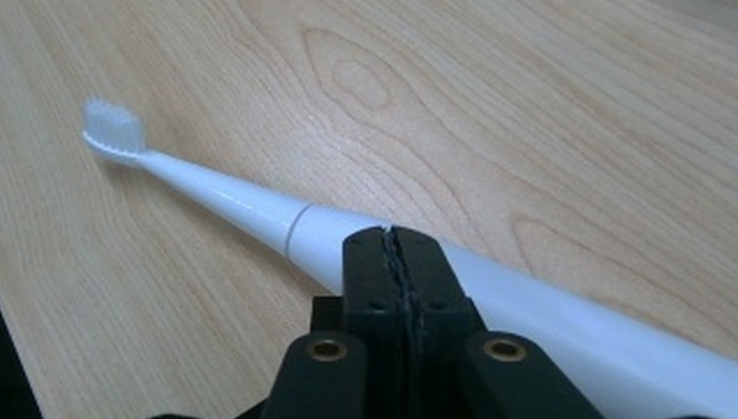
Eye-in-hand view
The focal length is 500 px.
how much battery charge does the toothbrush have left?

Can't tell from the photo

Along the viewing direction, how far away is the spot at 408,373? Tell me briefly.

Approximately 79 mm.

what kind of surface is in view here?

It's a light surface with a wood-grain pattern.

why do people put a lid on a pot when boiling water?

It traps heat so the water boils faster.

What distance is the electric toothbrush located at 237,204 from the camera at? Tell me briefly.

That's 139 mm.

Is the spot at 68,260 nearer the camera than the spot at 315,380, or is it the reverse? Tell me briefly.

The closer one is the spot at 315,380.

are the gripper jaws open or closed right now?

Closed

